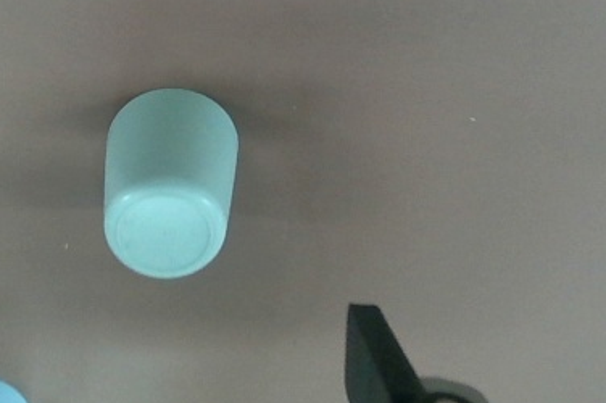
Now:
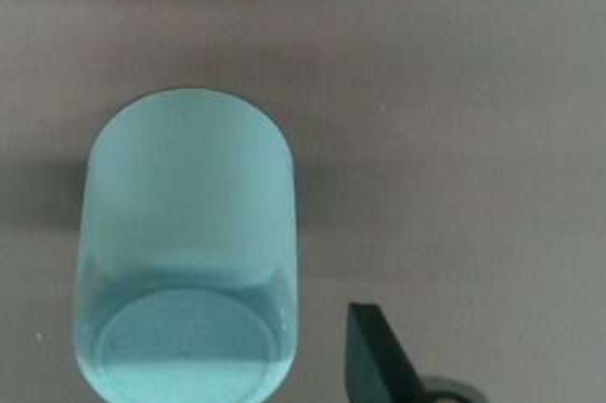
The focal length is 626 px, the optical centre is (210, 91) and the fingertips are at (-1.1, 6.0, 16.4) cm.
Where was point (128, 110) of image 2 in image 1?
[136, 99]
